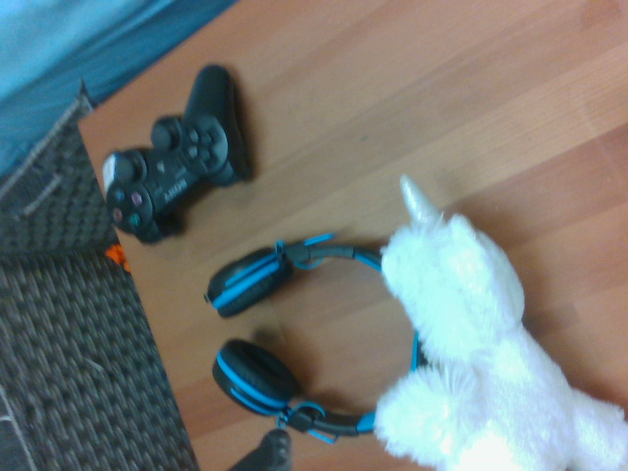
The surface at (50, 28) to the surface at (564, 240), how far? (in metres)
They're about 0.480 m apart.
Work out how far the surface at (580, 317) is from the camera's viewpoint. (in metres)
The surface at (580, 317) sits about 0.374 m away.
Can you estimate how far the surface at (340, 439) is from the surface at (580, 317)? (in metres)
Around 0.194 m, point to point.
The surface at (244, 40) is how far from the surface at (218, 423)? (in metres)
Somewhere around 0.313 m.
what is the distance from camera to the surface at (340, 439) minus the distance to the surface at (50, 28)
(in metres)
-0.106 m, approximately.
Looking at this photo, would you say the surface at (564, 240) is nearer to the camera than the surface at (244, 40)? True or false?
true
